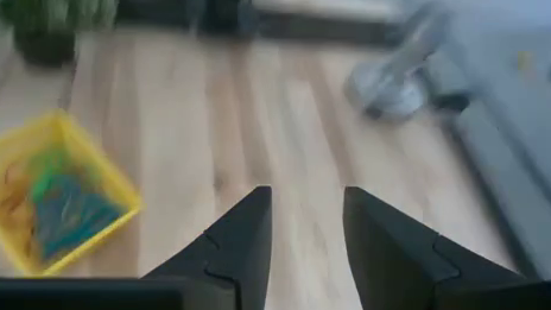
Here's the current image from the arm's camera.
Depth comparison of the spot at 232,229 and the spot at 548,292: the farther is the spot at 232,229.
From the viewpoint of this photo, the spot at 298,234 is 0.473 m away.
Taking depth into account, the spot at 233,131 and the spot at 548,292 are 0.503 m apart.
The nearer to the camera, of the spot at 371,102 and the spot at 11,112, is the spot at 11,112.
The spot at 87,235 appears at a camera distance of 0.392 m.
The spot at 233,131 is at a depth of 0.533 m.
